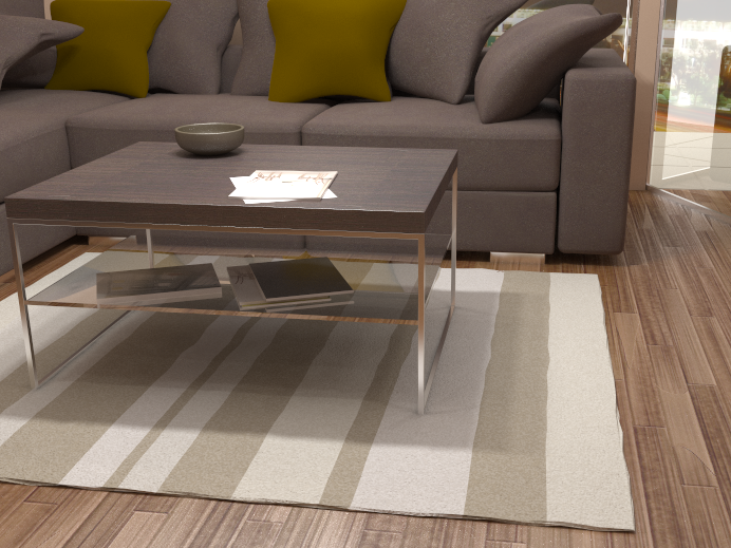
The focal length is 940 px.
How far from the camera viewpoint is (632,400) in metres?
2.54

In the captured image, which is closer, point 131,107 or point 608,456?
point 608,456

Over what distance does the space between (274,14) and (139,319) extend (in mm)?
1752

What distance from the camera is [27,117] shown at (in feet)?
12.6

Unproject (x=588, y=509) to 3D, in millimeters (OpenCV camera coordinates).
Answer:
(486, 512, 2011)

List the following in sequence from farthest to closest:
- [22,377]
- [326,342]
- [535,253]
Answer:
[535,253]
[326,342]
[22,377]

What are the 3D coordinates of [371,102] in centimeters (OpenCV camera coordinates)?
(3, -76, 418)

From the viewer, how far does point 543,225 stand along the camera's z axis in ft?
12.0

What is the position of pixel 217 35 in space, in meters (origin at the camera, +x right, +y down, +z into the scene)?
(-0.72, -1.17, 4.63)

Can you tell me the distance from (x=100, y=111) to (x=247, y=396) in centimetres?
193

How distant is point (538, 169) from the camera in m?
3.59

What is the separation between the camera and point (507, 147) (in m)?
3.59

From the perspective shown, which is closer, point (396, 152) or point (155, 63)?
point (396, 152)

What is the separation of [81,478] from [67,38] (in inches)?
106

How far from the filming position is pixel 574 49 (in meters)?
3.57

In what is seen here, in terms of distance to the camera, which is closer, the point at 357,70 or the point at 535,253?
the point at 535,253

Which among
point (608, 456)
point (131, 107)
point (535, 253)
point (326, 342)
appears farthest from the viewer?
point (131, 107)

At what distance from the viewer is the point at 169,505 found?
2.09 meters

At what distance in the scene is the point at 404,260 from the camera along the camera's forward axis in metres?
2.90

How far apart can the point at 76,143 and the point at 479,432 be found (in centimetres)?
235

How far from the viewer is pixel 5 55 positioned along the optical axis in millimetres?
3998

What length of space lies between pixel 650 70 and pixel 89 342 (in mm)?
3211

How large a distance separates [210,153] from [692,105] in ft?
8.57
